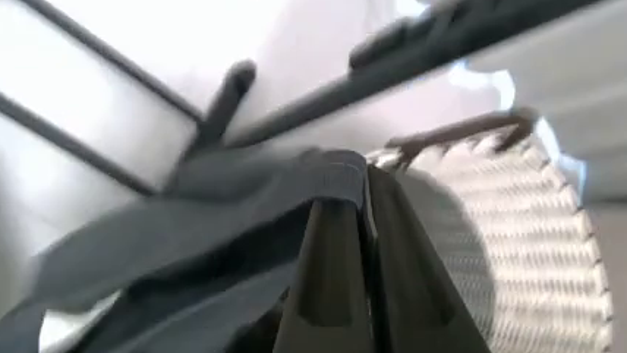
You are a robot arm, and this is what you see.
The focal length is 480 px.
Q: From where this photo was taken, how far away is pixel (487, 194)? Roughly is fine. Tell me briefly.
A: About 56 centimetres.
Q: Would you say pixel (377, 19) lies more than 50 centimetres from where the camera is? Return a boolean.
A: True
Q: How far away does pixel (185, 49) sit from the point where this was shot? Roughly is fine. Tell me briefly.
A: Somewhere near 77 centimetres.
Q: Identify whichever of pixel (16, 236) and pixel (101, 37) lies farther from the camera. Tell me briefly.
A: Farther: pixel (101, 37)
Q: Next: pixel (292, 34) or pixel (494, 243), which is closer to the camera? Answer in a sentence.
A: I'd say pixel (494, 243).
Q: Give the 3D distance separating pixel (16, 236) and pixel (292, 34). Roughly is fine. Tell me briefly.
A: 56 centimetres
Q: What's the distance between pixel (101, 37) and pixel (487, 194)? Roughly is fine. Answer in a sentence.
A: I'd say 58 centimetres.
